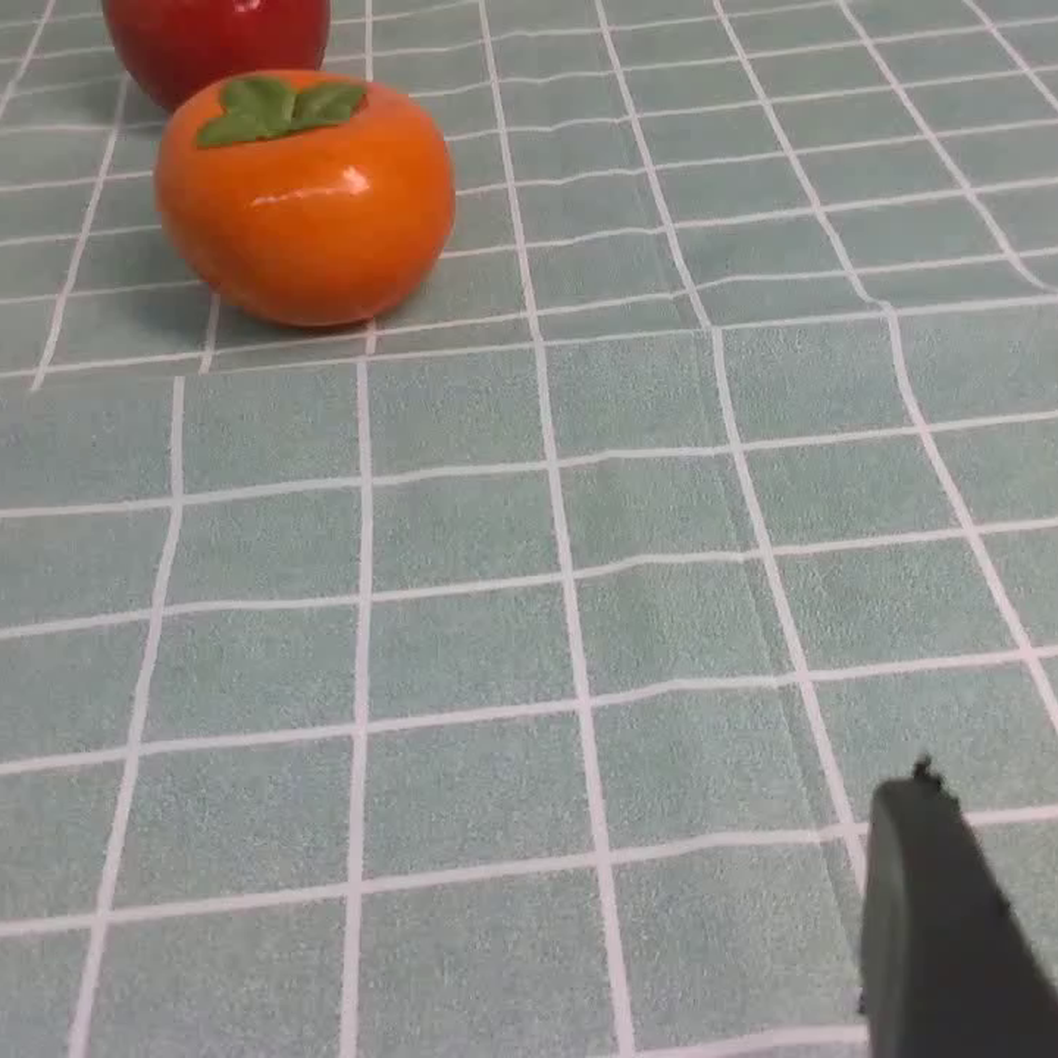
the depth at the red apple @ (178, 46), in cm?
46.0 centimetres
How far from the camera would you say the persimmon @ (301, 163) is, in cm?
35.4 centimetres
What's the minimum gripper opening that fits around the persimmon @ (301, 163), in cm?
8.2 centimetres
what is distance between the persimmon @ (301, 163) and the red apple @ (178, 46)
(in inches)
5.5 inches
